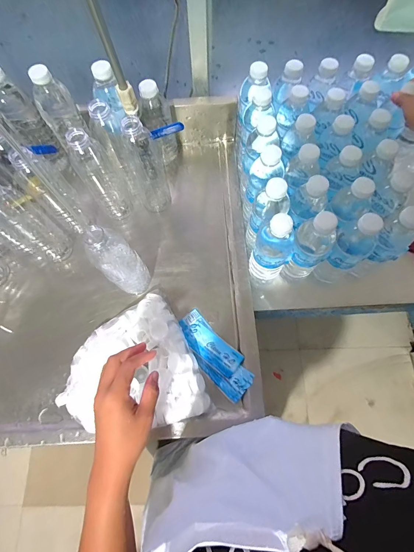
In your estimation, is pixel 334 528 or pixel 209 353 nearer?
pixel 334 528

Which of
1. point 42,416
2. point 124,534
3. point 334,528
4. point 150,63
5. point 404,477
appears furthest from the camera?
point 150,63

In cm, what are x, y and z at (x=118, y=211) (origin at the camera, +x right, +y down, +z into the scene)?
(-18.5, -13.5, 60.8)

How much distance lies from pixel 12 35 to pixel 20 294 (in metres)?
0.485

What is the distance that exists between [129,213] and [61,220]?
0.443 ft

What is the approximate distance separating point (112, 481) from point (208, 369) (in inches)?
9.05

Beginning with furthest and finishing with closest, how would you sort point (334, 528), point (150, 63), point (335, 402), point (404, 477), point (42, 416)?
point (335, 402)
point (150, 63)
point (42, 416)
point (404, 477)
point (334, 528)

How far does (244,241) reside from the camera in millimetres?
579

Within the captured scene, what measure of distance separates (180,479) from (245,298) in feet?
0.976

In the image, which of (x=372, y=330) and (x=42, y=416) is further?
(x=372, y=330)

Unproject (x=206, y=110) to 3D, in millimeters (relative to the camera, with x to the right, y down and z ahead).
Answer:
(-2, -338, 591)

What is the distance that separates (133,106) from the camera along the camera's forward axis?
48.1 centimetres

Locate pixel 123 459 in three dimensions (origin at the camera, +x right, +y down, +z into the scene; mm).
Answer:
(-90, 198, 312)

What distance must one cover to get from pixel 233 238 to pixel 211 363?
0.246 m

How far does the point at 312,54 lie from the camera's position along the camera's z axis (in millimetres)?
534

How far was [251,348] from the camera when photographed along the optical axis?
51.4cm

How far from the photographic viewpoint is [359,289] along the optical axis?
597 mm

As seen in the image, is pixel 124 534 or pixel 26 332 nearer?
pixel 124 534

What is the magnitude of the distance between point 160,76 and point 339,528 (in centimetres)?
73.5

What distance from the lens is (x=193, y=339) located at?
52.1cm

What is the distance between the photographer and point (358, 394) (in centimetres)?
128.9

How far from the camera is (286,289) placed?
0.589 metres

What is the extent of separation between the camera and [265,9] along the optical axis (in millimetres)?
475
